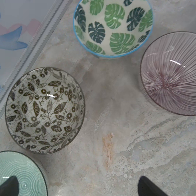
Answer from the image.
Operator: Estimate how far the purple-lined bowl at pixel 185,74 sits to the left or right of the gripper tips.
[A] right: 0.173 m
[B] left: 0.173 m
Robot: A
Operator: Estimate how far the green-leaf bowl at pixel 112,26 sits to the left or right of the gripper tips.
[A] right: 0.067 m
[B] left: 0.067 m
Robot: A
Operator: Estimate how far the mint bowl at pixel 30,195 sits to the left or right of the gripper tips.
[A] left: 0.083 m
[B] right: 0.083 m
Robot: A
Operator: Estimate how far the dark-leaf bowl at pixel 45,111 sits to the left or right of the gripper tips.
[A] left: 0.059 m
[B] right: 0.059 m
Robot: A
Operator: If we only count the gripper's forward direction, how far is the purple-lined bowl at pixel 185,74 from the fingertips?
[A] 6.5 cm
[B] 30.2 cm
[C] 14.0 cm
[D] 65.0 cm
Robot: C
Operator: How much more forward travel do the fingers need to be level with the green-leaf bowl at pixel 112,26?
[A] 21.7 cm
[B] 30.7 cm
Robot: A
